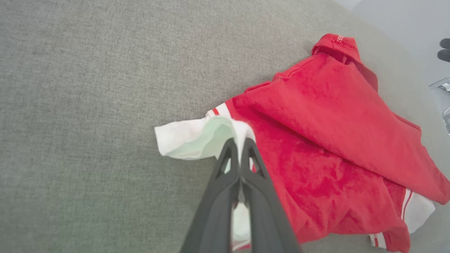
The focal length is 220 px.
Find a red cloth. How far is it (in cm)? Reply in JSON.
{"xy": [346, 158], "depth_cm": 23.0}
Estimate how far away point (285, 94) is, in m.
0.203
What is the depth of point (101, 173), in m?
0.148
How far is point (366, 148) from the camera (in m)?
0.247
